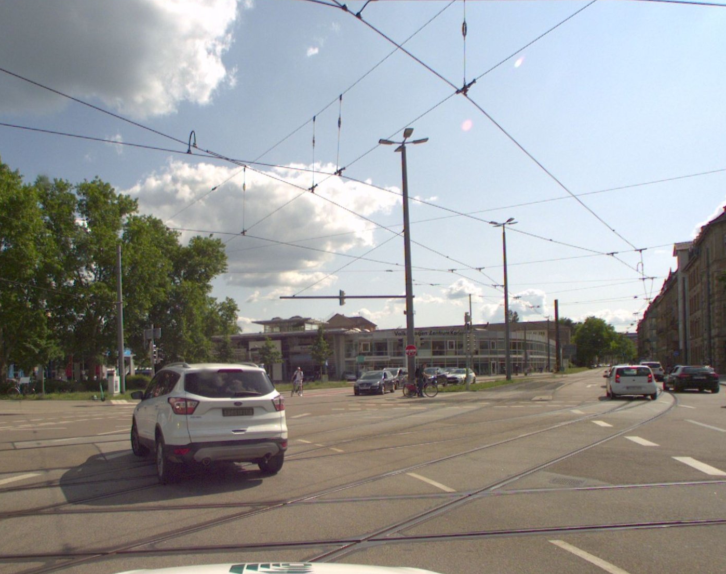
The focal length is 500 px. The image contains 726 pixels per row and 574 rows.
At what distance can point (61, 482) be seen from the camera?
626cm

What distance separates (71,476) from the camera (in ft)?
21.6

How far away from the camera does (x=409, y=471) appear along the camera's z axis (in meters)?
7.29

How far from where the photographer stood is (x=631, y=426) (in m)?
13.2

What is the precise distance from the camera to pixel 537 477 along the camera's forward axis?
7059 millimetres

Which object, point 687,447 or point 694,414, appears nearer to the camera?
point 687,447

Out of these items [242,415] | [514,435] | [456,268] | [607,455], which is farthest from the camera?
[456,268]

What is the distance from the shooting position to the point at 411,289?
28.2m

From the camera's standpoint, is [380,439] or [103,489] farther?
[380,439]

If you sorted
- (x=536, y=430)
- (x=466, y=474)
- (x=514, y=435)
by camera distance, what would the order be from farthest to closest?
1. (x=536, y=430)
2. (x=514, y=435)
3. (x=466, y=474)

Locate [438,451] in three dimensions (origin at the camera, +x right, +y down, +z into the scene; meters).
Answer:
(1.29, 2.90, 9.07)

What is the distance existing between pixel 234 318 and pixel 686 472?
164 ft

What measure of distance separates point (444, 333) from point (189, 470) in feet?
244

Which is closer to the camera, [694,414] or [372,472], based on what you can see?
[372,472]

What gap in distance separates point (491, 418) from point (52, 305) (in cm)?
3905

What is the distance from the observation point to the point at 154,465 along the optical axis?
24.6 feet

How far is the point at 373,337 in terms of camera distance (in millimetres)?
77293

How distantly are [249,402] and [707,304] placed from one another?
75.0 metres

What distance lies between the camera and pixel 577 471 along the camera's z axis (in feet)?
24.5

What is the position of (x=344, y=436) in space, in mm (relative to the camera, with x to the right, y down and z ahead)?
(-465, 3350, 11312)

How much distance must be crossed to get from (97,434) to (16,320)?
4193cm

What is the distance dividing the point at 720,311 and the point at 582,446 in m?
59.8

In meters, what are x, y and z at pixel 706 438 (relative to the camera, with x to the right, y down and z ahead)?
(6.32, 2.92, 10.67)
